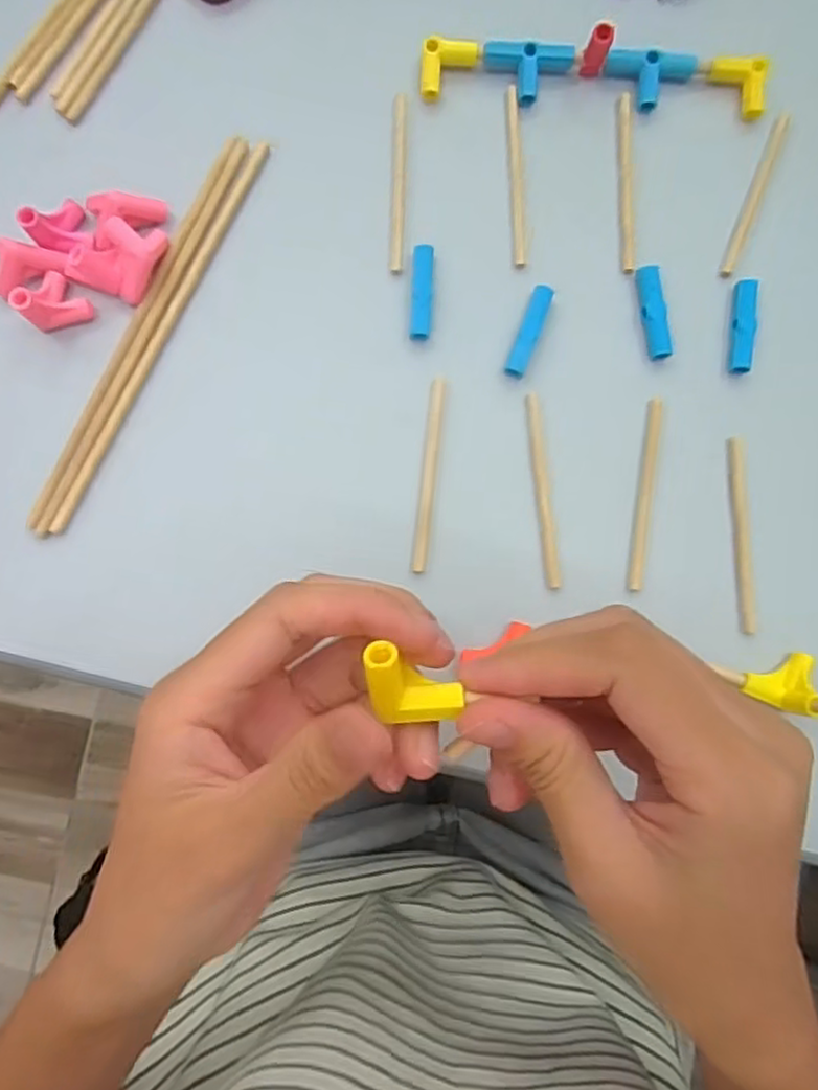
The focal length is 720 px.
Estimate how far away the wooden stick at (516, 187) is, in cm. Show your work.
Opposite edges: (512, 84), (520, 269)
Real span ≈ 8.6 cm
Apparent span = √((520 - 512)² + (269 - 84)²) = 185 px
Depth = focal length × real span / apparent span = 720 × 8.6 / 185 = 33.5 cm
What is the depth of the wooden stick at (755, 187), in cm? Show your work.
Opposite edges: (786, 114), (723, 279)
Real span ≈ 8.1 cm
Apparent span = √((786 - 723)² + (279 - 114)²) = 177 px
Depth = focal length × real span / apparent span = 720 × 8.1 / 177 = 32.9 cm
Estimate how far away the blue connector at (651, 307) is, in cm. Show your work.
Opposite edges: (645, 265), (661, 361)
Real span ≈ 4.4 cm
Apparent span = √((661 - 645)² + (361 - 265)²) = 97 px
Depth = focal length × real span / apparent span = 720 × 4.4 / 97 = 32.7 cm
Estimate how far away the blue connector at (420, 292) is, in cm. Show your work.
Opposite edges: (423, 244), (420, 341)
Real span ≈ 4.4 cm
Apparent span = √((423 - 420)² + (341 - 244)²) = 97 px
Depth = focal length × real span / apparent span = 720 × 4.4 / 97 = 32.7 cm
